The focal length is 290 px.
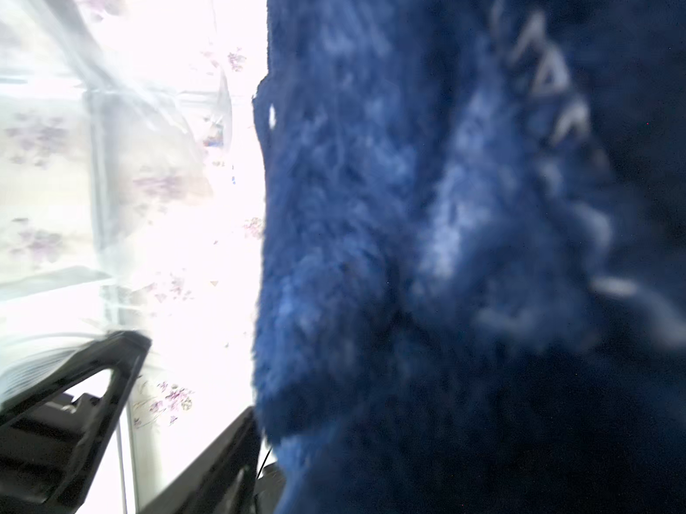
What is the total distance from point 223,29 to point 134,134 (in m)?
0.310

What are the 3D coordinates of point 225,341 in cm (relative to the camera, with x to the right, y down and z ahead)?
(-26.4, 18.3, 71.0)

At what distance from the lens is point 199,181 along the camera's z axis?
755mm

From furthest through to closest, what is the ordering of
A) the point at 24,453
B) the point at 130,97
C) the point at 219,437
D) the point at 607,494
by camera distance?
the point at 130,97 > the point at 24,453 > the point at 219,437 > the point at 607,494

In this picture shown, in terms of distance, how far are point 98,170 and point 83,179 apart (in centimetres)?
3.7

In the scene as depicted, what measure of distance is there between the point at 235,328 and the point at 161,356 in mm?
150

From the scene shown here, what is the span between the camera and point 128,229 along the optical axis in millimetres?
697

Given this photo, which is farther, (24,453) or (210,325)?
(210,325)

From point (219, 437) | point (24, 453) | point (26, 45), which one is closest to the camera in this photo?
point (219, 437)

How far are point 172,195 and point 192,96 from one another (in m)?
0.237

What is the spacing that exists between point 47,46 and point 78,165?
0.667ft

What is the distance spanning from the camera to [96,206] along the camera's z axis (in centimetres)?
67.7

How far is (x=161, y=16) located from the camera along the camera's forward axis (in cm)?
58.8

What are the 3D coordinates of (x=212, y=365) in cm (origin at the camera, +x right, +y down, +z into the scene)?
(-28.6, 22.7, 69.5)

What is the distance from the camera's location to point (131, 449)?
624 millimetres

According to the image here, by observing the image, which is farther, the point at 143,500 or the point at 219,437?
the point at 143,500

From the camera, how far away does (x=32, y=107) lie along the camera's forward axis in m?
0.691

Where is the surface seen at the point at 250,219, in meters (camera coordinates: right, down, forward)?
(-0.229, -0.088, 0.773)

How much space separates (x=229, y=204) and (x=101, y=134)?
282 mm

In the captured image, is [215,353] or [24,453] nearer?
[24,453]

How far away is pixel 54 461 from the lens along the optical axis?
0.162 m

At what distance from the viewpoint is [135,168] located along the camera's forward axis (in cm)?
72.1

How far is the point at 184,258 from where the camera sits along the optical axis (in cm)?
71.7
